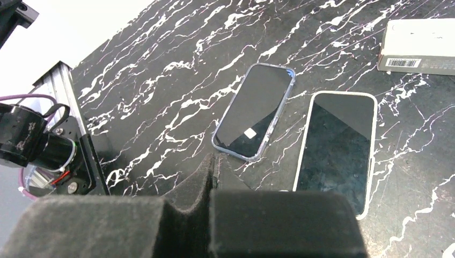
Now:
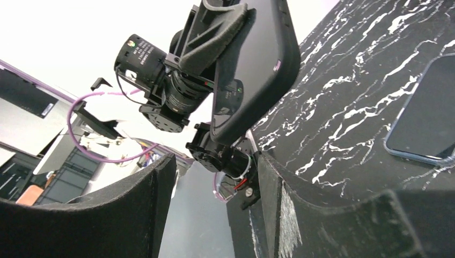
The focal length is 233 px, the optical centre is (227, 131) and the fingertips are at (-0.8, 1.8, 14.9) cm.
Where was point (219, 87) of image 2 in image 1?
out of view
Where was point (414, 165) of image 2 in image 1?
[232, 160]
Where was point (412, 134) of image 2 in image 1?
[233, 131]
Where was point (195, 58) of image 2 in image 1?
out of view
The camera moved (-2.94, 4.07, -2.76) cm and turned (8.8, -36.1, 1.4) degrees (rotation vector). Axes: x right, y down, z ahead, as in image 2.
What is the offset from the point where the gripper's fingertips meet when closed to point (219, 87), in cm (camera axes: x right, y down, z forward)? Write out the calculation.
Same point in image 1: out of view, so can't triangulate
Depth by eye: about 16.3 cm
Right of the camera = (x - centre x) * depth / focal length = (219 - 227) * 16.3 / 233 = -0.6 cm
Down from the camera = (y - centre y) * depth / focal length = (87 - 131) * 16.3 / 233 = -3.1 cm
From the fingertips = (right, down, depth) - fingertips = (-0.6, -3.1, 16.3) - (-0.8, 1.8, 14.9) = (0.2, -4.9, 1.4) cm
Between the fingers? no
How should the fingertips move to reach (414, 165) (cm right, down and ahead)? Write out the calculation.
Same point in image 1: (232, 160)
Lens distortion: small
Corrected for the turn = (232, 160) rotated by (-8.8, 36.1, -1.4) degrees = (410, 209)
Disparity in y = 209 - 165 = 44 px
Pixels from centre = 209 - 131 = 78 px
Depth = (focal length * move down - pixels from centre * move ahead) / disparity = (233 * 4.07 - 78 * (-2.76)) / 44 = (948.31 - (-215.28)) / 44 = 1163.59 / 44 = 26.4 cm
Right of the camera: about 21.4 cm
Down from the camera: about 3.9 cm
From the fingertips = (right, down, depth) - fingertips = (21.4, 3.9, 26.4) - (-0.8, 1.8, 14.9) = (22.2, 2.1, 11.5) cm
Between the fingers? no
